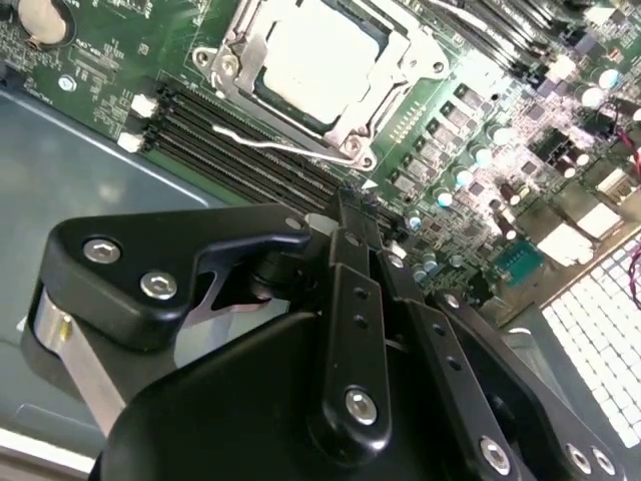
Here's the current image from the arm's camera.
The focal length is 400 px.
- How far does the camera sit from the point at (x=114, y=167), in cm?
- The depth is 19.7cm.
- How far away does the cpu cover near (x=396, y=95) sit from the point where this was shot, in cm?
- Close to 18.5cm.
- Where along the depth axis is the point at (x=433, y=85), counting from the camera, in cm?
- Close to 18.6cm.
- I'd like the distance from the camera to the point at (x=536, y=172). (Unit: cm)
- Looks like 20.8cm.
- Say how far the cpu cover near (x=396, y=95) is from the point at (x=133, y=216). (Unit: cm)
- Close to 14.0cm.
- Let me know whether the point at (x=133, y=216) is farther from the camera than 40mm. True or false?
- True
